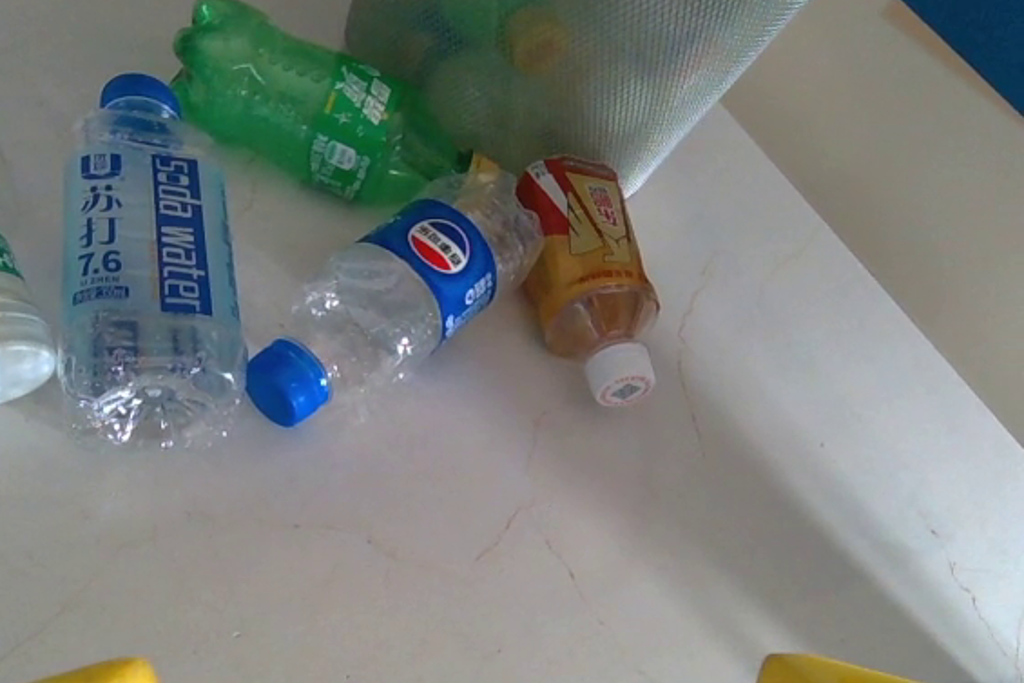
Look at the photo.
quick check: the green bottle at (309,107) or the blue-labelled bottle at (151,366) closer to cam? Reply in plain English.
Between the blue-labelled bottle at (151,366) and the green bottle at (309,107), the nearer to the camera turns out to be the blue-labelled bottle.
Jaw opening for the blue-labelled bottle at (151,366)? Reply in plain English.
Measured across, the blue-labelled bottle at (151,366) comes to 5.2 centimeters.
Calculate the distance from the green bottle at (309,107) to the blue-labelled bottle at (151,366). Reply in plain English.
A string stretched from the green bottle at (309,107) to the blue-labelled bottle at (151,366) would measure 16.5 centimeters.
